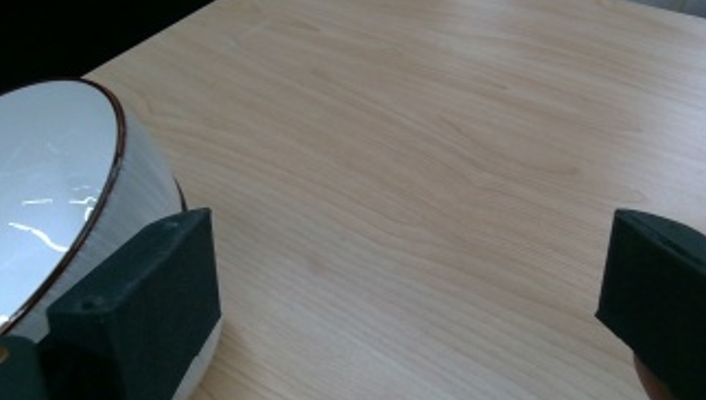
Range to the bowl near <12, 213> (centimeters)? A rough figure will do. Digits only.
19

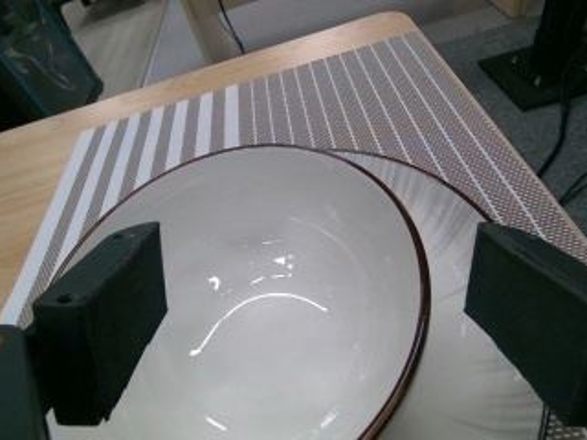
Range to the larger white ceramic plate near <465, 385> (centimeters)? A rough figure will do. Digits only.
14

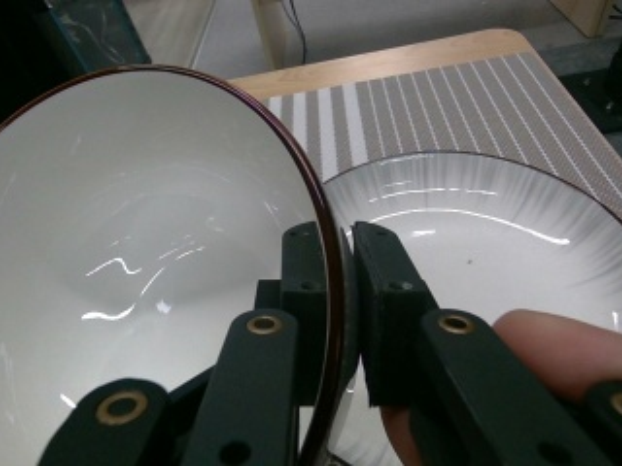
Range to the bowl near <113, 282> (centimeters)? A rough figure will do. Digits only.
17

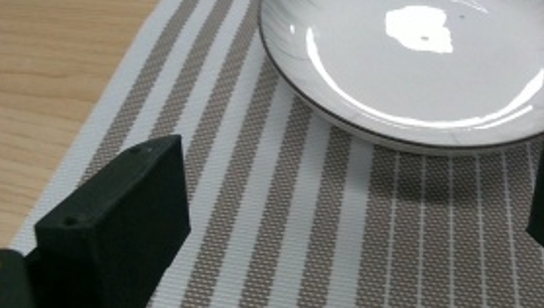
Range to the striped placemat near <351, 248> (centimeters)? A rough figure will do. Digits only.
18

